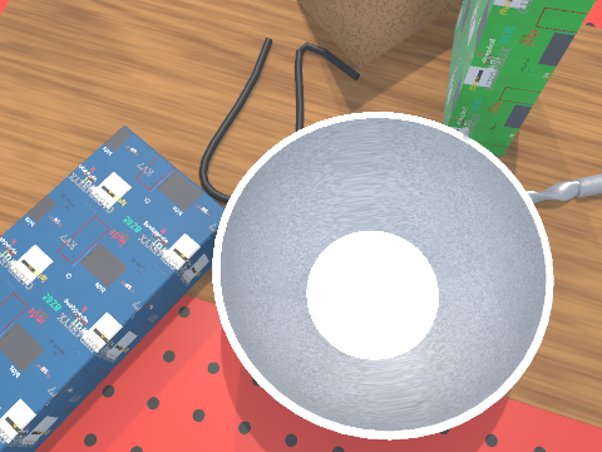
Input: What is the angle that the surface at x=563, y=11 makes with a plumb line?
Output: 0°
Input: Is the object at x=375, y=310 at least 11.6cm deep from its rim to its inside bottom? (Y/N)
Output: N
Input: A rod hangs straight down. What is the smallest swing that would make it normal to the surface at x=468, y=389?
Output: 65°
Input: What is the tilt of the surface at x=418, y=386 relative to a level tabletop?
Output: 44°
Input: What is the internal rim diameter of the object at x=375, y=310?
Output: 15.8cm
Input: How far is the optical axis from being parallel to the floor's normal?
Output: 21°
